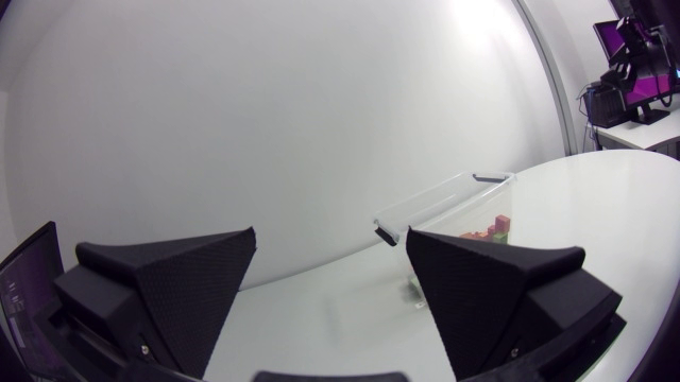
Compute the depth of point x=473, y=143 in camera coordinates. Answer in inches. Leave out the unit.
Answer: 32.5
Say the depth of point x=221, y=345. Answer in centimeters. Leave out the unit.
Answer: 42.7
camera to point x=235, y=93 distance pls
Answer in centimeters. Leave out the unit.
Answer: 71.1
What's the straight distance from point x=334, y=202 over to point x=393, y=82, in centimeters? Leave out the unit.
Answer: 45.9
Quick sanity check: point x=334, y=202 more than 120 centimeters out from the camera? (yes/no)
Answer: no
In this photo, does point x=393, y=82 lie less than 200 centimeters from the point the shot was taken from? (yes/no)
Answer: yes
